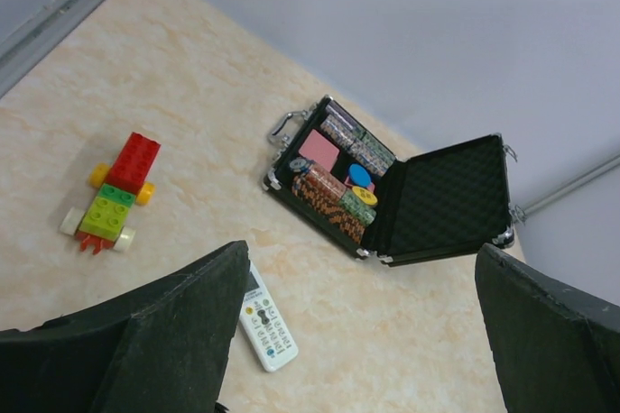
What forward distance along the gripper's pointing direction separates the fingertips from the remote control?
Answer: ~10.4 cm
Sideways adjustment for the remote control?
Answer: 11.1 cm left
